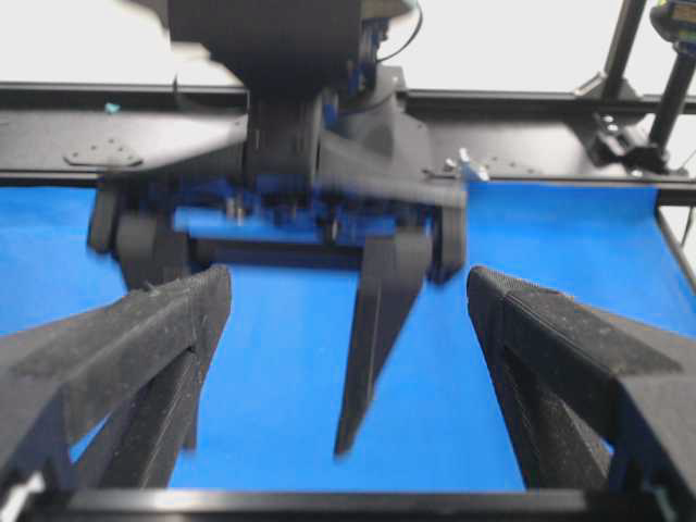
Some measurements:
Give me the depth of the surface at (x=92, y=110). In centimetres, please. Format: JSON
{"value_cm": 76.6}

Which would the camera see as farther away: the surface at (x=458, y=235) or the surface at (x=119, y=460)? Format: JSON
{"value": "surface at (x=458, y=235)"}

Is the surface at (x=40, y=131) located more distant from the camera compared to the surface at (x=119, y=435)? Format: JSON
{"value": true}

